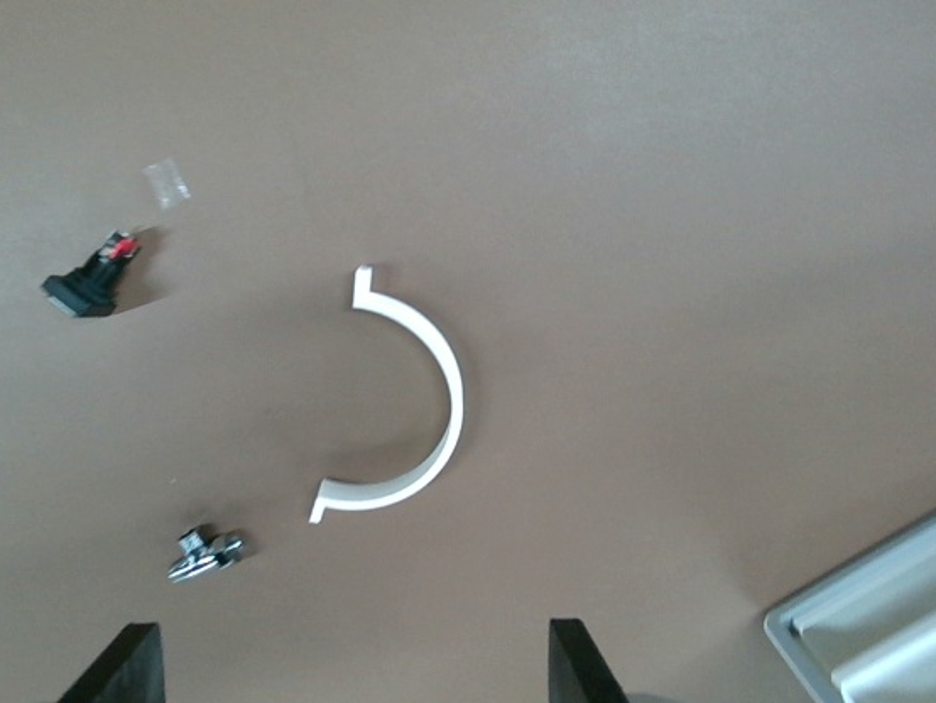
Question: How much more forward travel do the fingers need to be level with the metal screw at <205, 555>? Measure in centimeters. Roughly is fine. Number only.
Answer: 35

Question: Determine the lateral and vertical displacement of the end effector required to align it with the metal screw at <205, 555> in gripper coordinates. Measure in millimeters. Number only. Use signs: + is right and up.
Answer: [-146, -102]

